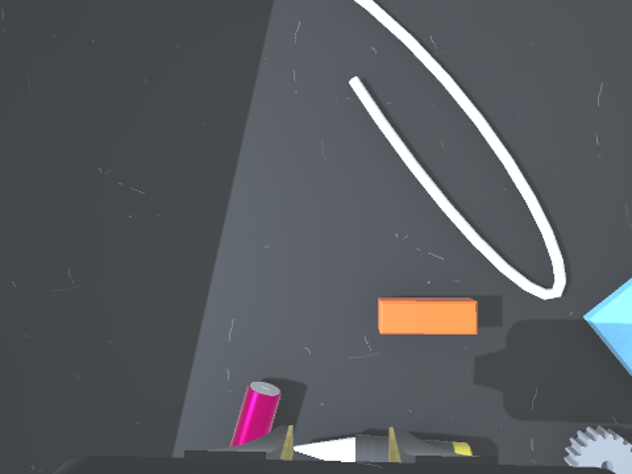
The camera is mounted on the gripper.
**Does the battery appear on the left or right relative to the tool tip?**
left

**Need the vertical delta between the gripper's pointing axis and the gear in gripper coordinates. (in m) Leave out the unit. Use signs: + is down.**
+0.039

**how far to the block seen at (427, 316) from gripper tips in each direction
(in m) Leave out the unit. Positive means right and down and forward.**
(+0.043, -0.033, +0.068)

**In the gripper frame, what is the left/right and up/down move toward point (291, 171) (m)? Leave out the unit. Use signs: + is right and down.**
(-0.028, -0.109)

